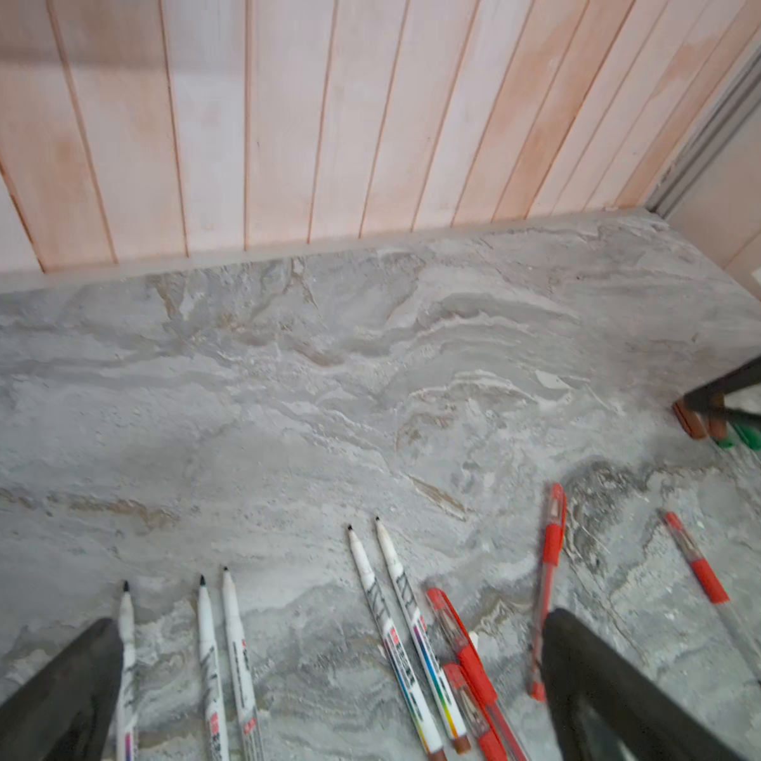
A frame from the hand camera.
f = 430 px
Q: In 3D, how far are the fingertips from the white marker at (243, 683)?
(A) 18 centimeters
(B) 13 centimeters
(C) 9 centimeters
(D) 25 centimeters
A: (A) 18 centimeters
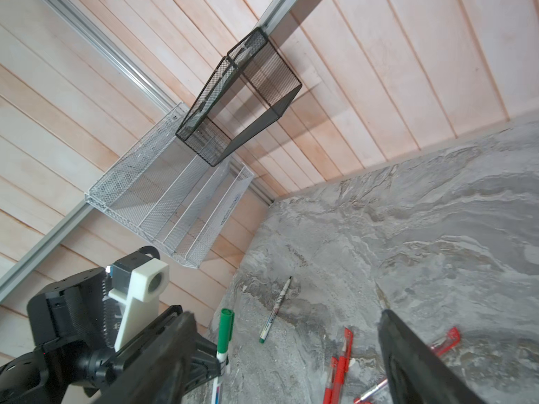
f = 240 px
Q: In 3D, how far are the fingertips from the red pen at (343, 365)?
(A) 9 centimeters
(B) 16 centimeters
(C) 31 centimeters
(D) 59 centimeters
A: (C) 31 centimeters
